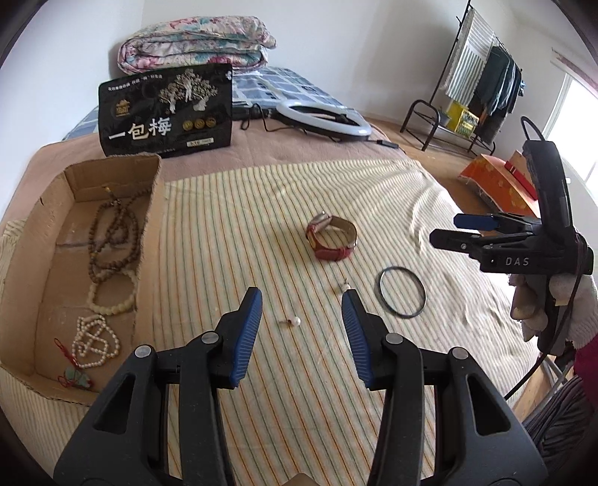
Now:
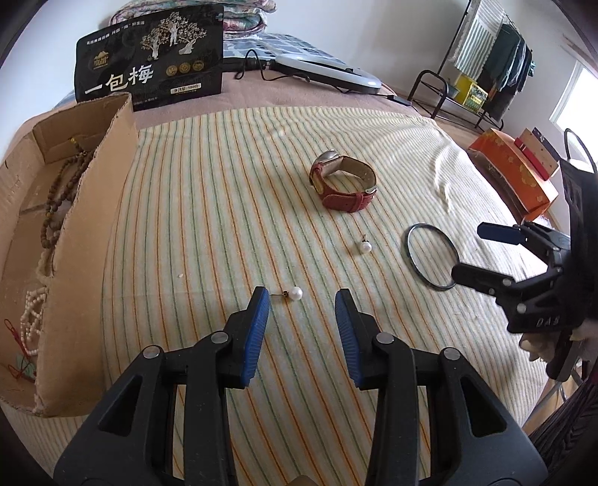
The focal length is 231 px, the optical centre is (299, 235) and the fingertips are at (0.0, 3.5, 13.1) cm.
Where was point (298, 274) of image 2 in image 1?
[297, 308]
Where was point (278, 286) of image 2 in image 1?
[284, 316]
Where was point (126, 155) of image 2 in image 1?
[160, 210]
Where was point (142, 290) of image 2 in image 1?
[187, 318]
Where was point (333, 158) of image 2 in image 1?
[324, 218]
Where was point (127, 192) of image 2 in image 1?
[163, 241]
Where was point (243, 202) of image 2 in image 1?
[257, 254]
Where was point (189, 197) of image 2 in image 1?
[216, 249]
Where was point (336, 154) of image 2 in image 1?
[326, 215]
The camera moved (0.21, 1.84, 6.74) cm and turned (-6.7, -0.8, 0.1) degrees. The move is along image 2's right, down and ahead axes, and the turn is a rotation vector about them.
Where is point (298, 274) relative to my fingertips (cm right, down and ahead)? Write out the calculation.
In image 1: (297, 308)
Lens distortion: small
Corrected for the turn = (297, 308) rotated by (6.7, 0.8, -0.1) degrees = (300, 279)
Parallax in y = 279 - 274 = 5 px, too small to triangulate
Estimated depth ≈ 14.9 cm
Right of the camera = (x - centre x) * depth / focal length = (298 - 299) * 14.9 / 231 = -0.1 cm
Down from the camera = (y - centre y) * depth / focal length = (274 - 235) * 14.9 / 231 = 2.5 cm
From the fingertips = (right, down, depth) - fingertips = (-0.1, 2.5, 14.9) - (0.0, 3.5, 13.1) = (-0.1, -1.0, 1.8) cm
If I closed now, would that point be between the fingertips? no
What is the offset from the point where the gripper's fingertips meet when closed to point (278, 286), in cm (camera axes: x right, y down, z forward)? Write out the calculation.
In image 1: (284, 316)
Lens distortion: too large to triangulate
Estimated depth ≈ 14.1 cm
Right of the camera = (x - centre x) * depth / focal length = (278 - 299) * 14.1 / 231 = -1.3 cm
Down from the camera = (y - centre y) * depth / focal length = (286 - 235) * 14.1 / 231 = 3.1 cm
From the fingertips = (right, down, depth) - fingertips = (-1.3, 3.1, 14.1) - (0.0, 3.5, 13.1) = (-1.3, -0.4, 1.0) cm
If I closed now, would that point be between the fingertips? maybe
